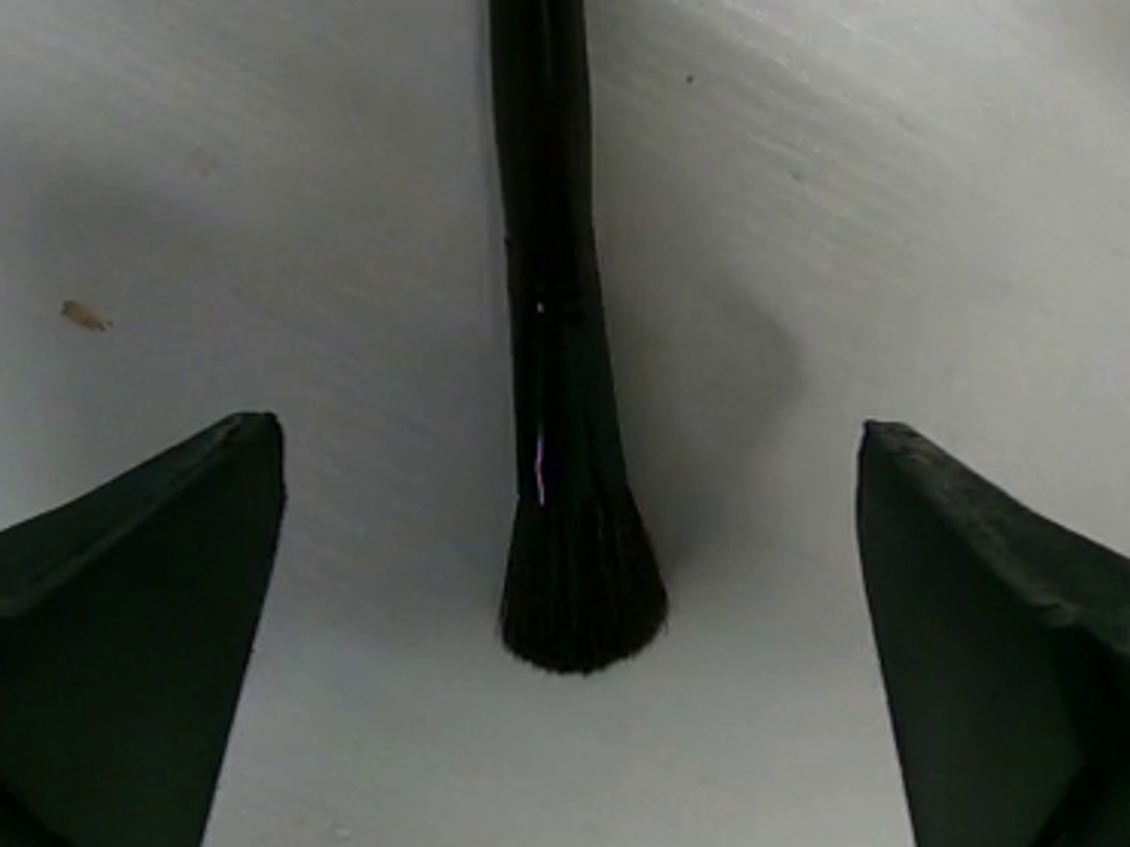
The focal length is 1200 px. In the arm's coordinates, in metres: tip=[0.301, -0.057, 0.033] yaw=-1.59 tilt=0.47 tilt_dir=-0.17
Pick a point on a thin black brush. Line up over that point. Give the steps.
Thin black brush: at (584, 602)
Going straight down, the gripper lands at: (559, 391)
Gap right in the picture: about 0.004 m
Gap up in the picture: about -0.036 m
Picture right, in the arm's axes = (cos(yaw), sin(yaw)) = (cos(-1.59), sin(-1.59)) = (-0.019, -1.000)
Picture up, in the arm's axes = (-sin(yaw), cos(yaw)) = (1.000, -0.019)
Move = gap right * picture right + gap up * picture up = 0.004 * (-0.019, -1.000) + (-0.036) * (1.000, -0.019) = (-0.036, -0.003) m
Target = tip + move = (0.301, -0.057) + (-0.036, -0.003) = (0.265, -0.060) m
Distance to move = sqrt((-0.036)^2 + (-0.003)^2) = 0.036 m
Lined up to begin with (within 0.02 m)? 0.036 >= 0.02, so no
